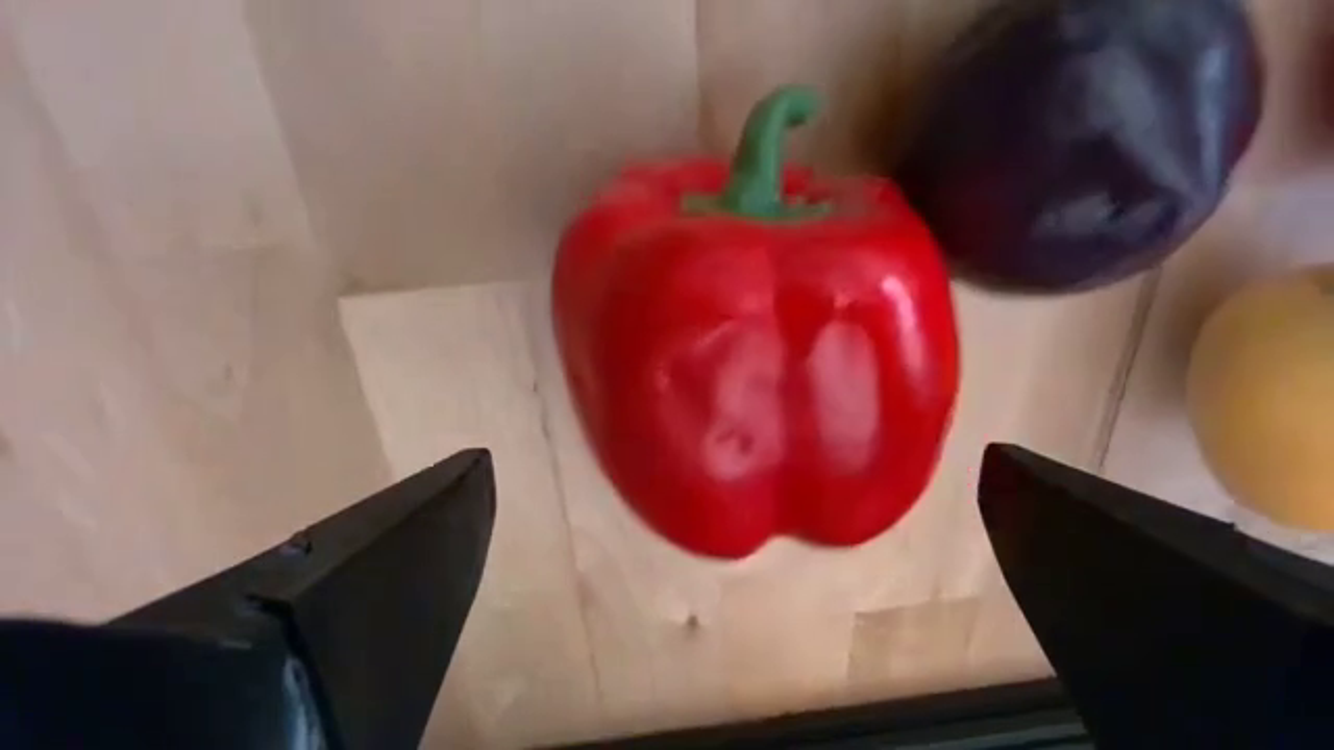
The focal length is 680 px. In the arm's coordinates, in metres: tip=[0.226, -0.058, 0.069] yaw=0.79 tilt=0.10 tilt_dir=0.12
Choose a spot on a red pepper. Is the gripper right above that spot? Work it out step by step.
Red pepper: at (751, 355)
Spot straight below the gripper: (721, 465)
Gap right in the picture ≈ 0.004 m
Gap up in the picture ≈ 0.020 m
Picture right, in the arm's axes = (cos(yaw), sin(yaw)) = (cos(0.79), sin(0.79)) = (0.704, 0.710)
Picture up, in the arm's axes = (-sin(yaw), cos(yaw)) = (-0.710, 0.704)
Move = gap right * picture right + gap up * picture up = 0.004 * (0.704, 0.710) + 0.020 * (-0.710, 0.704) = (-0.011, 0.017) m
New position = tip + move = (0.226, -0.058) + (-0.011, 0.017) = (0.215, -0.041) m
Distance to move = sqrt((-0.011)^2 + 0.017^2) = 0.02025 m
Lined up (within 0.02 m)? 0.02025 >= 0.02, so no
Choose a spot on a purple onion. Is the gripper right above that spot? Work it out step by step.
Purple onion: at (1084, 126)
Spot straight below the gripper: (721, 465)
Gap right in the picture ≈ 0.068 m
Gap up in the picture ≈ 0.053 m
Picture right, in the arm's axes = (cos(yaw), sin(yaw)) = (cos(0.79), sin(0.79)) = (0.704, 0.710)
Picture up, in the arm's axes = (-sin(yaw), cos(yaw)) = (-0.710, 0.704)
Move = gap right * picture right + gap up * picture up = 0.068 * (0.704, 0.710) + 0.053 * (-0.710, 0.704) = (0.010, 0.086) m
New position = tip + move = (0.226, -0.058) + (0.010, 0.086) = (0.236, 0.028) m
Distance to move = sqrt(0.010^2 + 0.086^2) = 0.087 m
Lined up (within 0.02 m)? 0.087 >= 0.02, so no
